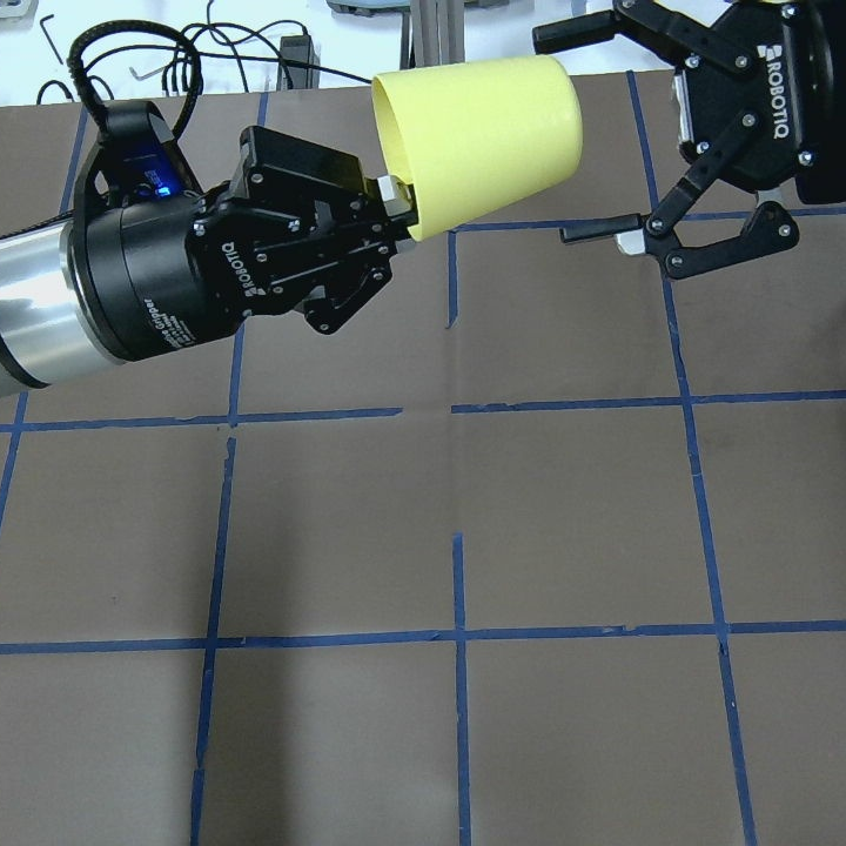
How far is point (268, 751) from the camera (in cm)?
74.9
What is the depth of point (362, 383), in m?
0.91
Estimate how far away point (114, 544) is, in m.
0.84
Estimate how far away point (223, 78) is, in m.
1.22
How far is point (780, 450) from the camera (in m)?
0.84
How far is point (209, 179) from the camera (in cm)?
38.5
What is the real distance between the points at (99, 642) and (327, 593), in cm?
22.6
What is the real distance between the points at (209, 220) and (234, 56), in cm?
92.9
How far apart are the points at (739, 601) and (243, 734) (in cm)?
48.3
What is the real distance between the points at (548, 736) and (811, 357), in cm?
48.6
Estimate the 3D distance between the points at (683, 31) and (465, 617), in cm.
56.7
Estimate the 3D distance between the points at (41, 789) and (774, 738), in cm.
66.4
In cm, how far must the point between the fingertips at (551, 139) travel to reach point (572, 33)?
4.7
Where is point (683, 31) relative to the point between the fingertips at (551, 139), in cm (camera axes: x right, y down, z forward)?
5.4, -3.7, -3.2
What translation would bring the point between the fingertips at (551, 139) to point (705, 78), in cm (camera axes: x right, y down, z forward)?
6.6, -1.9, -2.6
